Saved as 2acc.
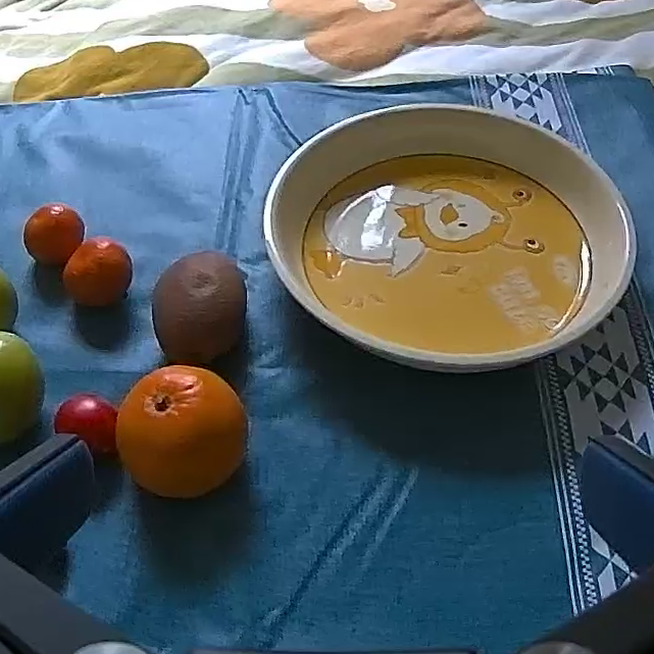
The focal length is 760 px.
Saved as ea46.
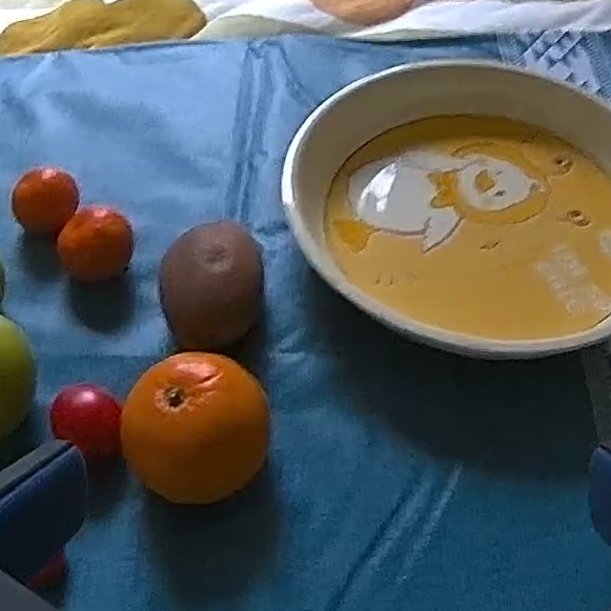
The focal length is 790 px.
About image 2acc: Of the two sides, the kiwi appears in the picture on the left.
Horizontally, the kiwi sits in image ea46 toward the left.
